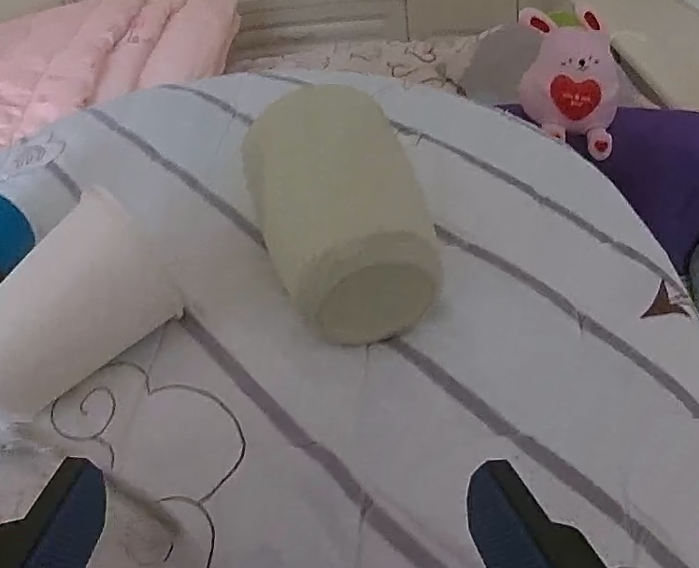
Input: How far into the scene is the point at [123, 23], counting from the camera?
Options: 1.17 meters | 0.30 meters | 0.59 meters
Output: 1.17 meters
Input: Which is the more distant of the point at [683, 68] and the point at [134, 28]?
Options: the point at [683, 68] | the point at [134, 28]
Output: the point at [134, 28]
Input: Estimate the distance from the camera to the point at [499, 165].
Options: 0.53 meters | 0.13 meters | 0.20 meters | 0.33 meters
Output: 0.33 meters
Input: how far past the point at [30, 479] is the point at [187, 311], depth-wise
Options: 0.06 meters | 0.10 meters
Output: 0.06 meters
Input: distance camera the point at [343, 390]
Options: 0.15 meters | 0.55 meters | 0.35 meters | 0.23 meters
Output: 0.23 meters
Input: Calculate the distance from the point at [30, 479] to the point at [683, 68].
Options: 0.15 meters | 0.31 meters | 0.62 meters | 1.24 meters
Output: 1.24 meters
